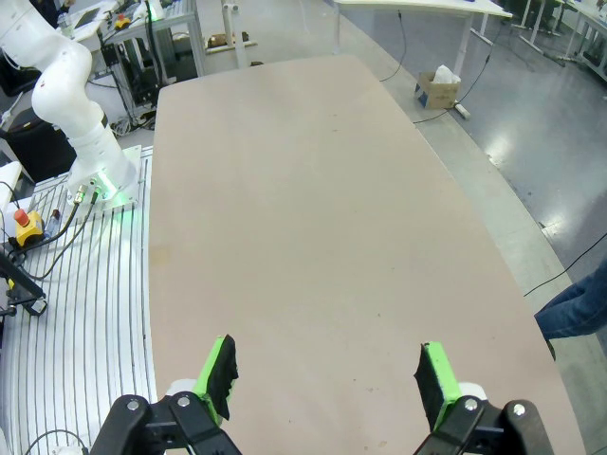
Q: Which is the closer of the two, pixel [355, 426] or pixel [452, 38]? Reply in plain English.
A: The nearer to the camera, of pixel [355, 426] and pixel [452, 38], is pixel [355, 426].
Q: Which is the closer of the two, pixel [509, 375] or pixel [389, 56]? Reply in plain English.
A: The nearer to the camera, of pixel [509, 375] and pixel [389, 56], is pixel [509, 375].
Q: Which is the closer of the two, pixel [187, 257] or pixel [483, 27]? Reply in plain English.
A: The nearer to the camera, of pixel [187, 257] and pixel [483, 27], is pixel [187, 257].
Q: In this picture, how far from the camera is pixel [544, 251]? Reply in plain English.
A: The z-distance from the camera to pixel [544, 251] is 1.58 metres.
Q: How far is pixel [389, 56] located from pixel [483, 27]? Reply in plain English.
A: Pixel [389, 56] and pixel [483, 27] sit about 1.86 metres from each other.
